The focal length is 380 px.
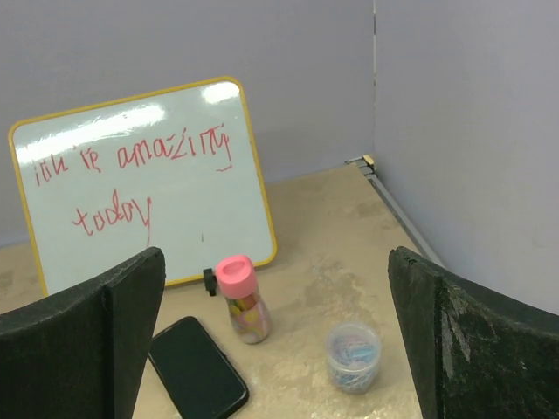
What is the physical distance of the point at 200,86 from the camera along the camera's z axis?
1.780ft

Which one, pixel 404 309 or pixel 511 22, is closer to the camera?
pixel 404 309

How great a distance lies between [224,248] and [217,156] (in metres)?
0.132

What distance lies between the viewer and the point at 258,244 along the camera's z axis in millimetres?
548

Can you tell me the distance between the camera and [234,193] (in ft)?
1.795

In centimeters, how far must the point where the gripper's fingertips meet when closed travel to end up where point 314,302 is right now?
38.3

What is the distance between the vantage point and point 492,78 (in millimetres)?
376

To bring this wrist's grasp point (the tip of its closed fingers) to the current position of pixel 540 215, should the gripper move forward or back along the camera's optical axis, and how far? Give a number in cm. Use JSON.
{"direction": "forward", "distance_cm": 19.7}

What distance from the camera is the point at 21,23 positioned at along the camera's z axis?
55.4 cm

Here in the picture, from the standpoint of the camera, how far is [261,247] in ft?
1.800

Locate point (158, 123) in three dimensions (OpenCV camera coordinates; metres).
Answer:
(-0.173, -0.123, 0.544)

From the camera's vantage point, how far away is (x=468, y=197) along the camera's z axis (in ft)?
1.504

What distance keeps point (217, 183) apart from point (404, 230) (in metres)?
0.304

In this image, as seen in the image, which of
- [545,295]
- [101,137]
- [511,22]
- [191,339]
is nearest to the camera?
[511,22]

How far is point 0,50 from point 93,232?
31.2cm

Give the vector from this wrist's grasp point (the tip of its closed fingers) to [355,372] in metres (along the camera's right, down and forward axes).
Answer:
(0.078, 0.147, 0.229)

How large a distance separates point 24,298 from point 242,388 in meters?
0.415

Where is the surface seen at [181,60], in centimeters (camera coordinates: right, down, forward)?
(-16.2, -24.4, 62.4)

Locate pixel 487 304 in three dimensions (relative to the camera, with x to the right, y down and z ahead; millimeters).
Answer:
(49, 22, 87)

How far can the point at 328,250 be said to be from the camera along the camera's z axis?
0.586 m

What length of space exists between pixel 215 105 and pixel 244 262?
251 millimetres

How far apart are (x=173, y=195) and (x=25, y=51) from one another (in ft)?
1.056

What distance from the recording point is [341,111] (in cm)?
72.7

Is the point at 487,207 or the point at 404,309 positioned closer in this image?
the point at 404,309

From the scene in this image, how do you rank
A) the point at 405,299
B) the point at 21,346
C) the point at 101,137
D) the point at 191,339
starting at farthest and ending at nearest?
1. the point at 101,137
2. the point at 191,339
3. the point at 405,299
4. the point at 21,346

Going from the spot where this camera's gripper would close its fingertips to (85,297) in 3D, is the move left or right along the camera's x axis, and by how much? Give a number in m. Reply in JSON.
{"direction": "left", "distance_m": 0.046}
